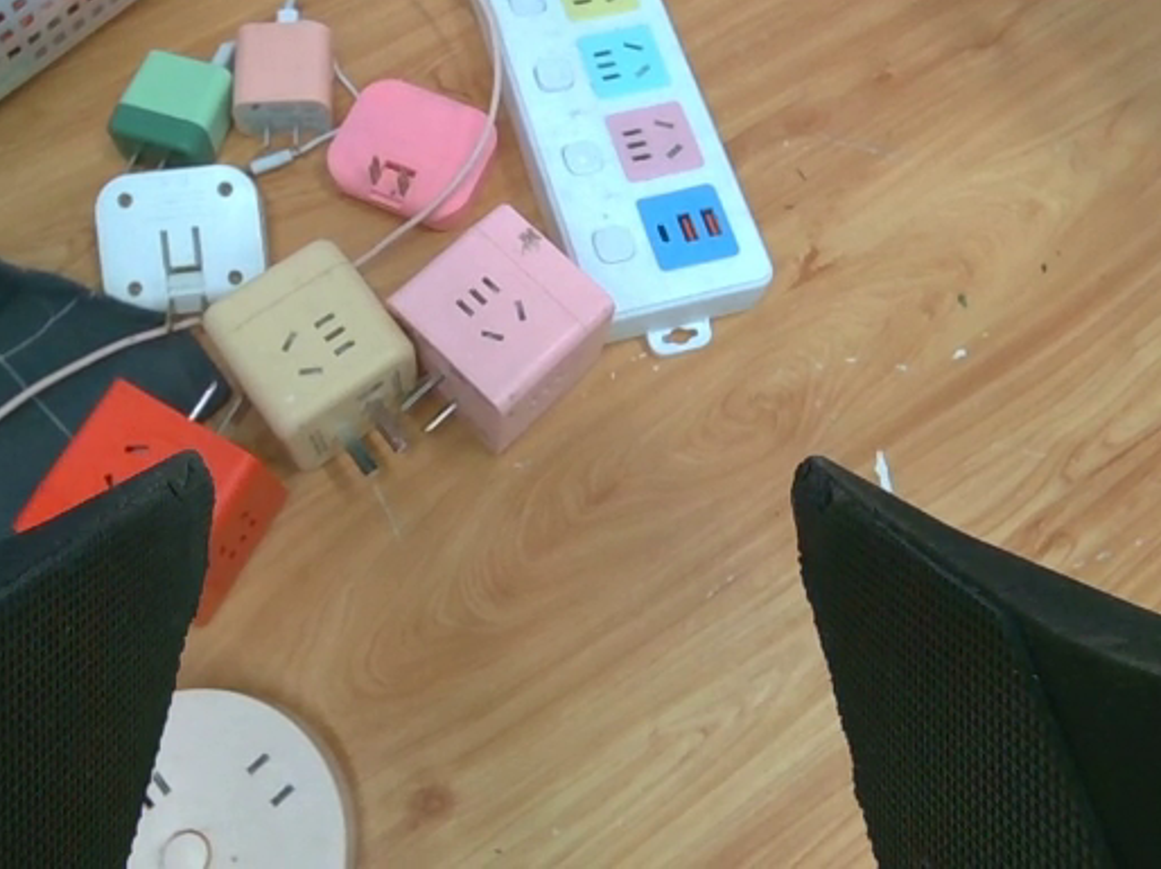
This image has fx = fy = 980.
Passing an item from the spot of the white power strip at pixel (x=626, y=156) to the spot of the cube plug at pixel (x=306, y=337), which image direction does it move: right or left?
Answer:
left
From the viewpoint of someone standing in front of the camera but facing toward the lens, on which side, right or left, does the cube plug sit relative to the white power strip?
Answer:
right
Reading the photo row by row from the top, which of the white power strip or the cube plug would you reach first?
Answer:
the white power strip
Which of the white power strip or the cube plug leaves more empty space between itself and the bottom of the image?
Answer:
the white power strip
